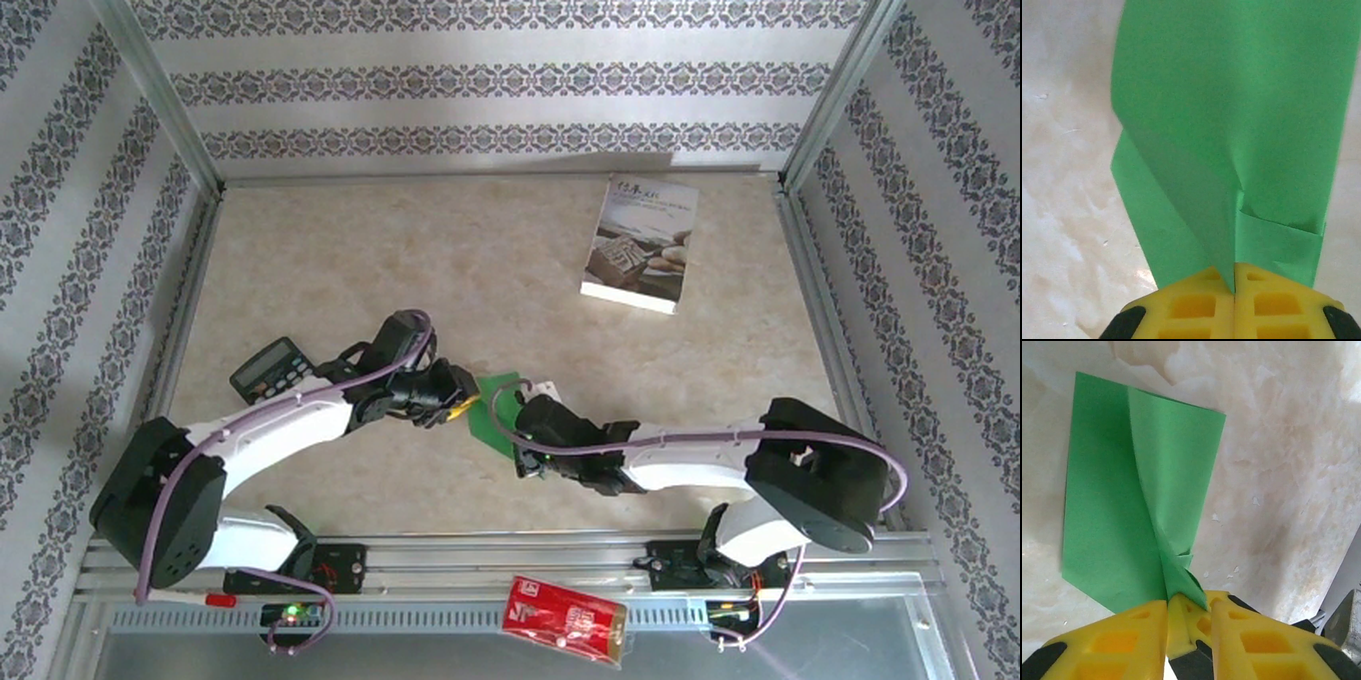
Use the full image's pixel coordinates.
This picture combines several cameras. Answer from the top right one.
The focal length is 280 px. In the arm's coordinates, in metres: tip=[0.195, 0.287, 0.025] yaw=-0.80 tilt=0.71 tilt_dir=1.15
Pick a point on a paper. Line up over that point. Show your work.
Paper: pixel (1238, 106)
Where the gripper would land: (1245, 270)
Offset right in the image: about -0.002 m
Offset up in the image: about 0.067 m
Image right, in the arm's axes = (cos(yaw), sin(yaw)) = (cos(-0.80), sin(-0.80)) = (0.697, -0.717)
Image up, in the arm's axes = (-sin(yaw), cos(yaw)) = (0.717, 0.697)
Move = offset right * image right + offset up * image up = -0.002 * (0.697, -0.717) + 0.067 * (0.717, 0.697) = (0.047, 0.048) m
New position = tip + move = (0.195, 0.287) + (0.047, 0.048) = (0.242, 0.335) m
Distance to move = sqrt(0.047^2 + 0.048^2) = 0.067 m
Lined up before the move (within 0.02 m)? 0.067 >= 0.02, so no
